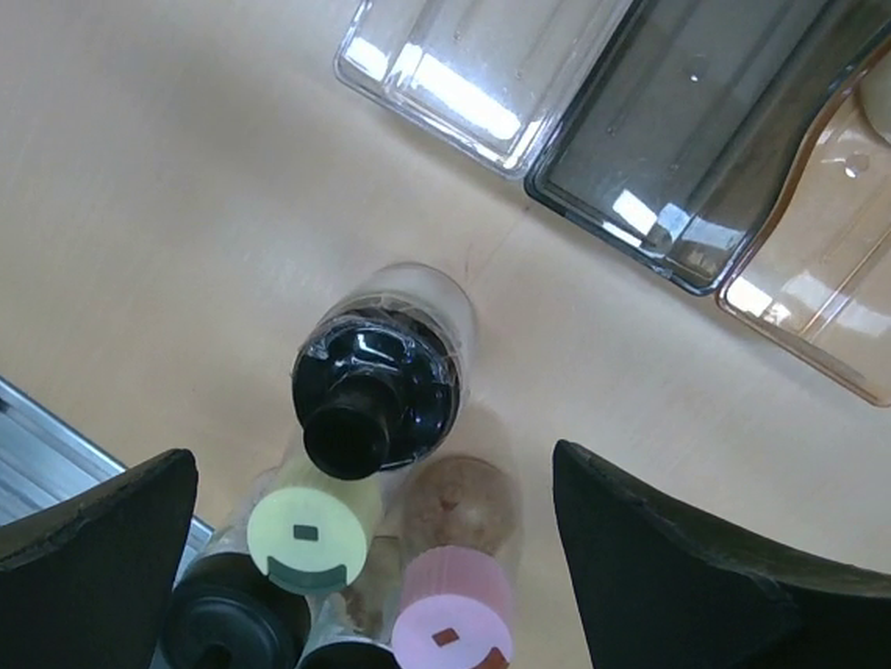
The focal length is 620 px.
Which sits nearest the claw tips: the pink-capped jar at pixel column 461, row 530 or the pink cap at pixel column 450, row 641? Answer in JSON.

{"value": "pink cap"}

